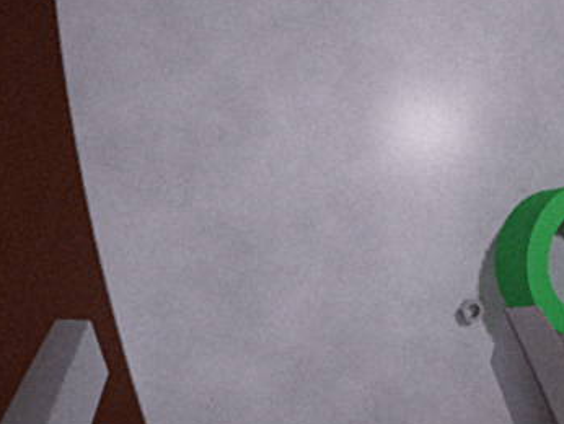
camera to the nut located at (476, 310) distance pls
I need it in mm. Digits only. 375
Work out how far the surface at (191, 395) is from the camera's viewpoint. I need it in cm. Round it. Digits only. 36
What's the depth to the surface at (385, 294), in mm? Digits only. 372
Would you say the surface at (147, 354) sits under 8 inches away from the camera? no
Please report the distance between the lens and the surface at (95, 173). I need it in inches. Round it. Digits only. 14
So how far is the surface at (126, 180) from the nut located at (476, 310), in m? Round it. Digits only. 0.27
